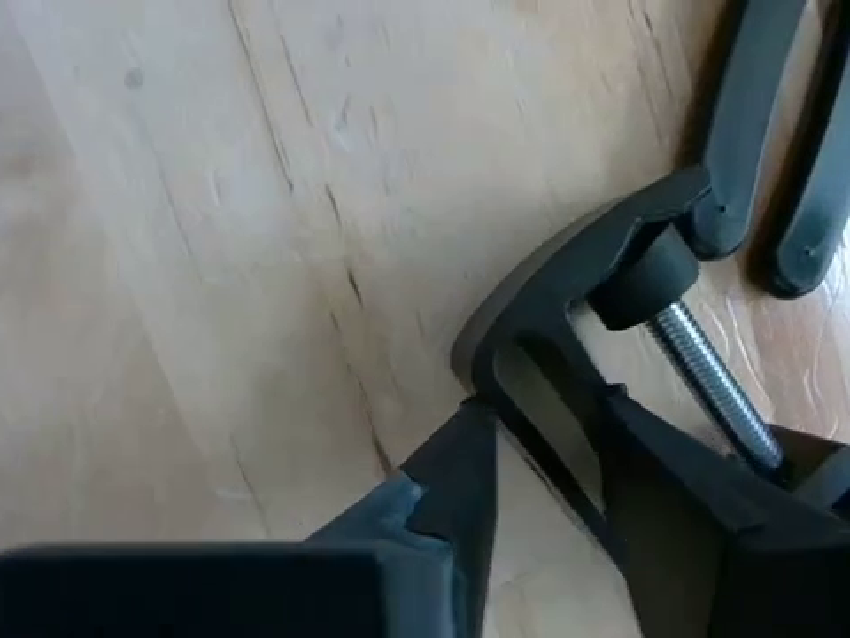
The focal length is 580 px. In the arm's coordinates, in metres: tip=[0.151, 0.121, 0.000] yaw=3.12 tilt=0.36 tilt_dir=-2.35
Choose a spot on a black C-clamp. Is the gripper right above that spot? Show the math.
Black C-clamp: pixel (641, 280)
Going straight down, the gripper lands at: (551, 417)
Offset right in the picture ≈ 0.012 m
Offset up in the picture ≈ 0.026 m
Picture right, in the arm's axes = (cos(yaw), sin(yaw)) = (cos(3.12), sin(3.12)) = (-1.000, 0.022)
Picture up, in the arm's axes = (-sin(yaw), cos(yaw)) = (-0.022, -1.000)
Move = offset right × picture right + offset up × picture up = 0.012 × (-1.000, 0.022) + 0.026 × (-0.022, -1.000) = (-0.013, -0.026) m
Target = tip + move = (0.151, 0.121) + (-0.013, -0.026) = (0.138, 0.095) m
Length of the move = √((-0.013)² + (-0.026)²) = 0.029 m
Lined up (within 0.02 m)? 0.029 ≥ 0.02, so no
